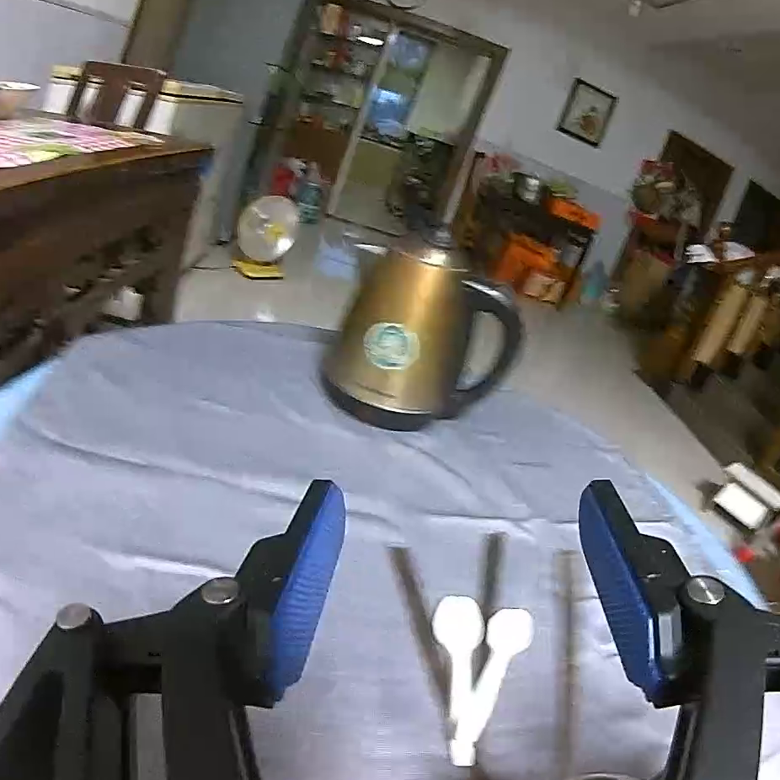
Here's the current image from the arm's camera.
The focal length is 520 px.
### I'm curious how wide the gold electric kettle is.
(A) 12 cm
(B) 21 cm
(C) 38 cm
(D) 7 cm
B

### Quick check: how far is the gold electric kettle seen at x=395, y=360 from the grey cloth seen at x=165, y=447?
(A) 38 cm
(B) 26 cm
B

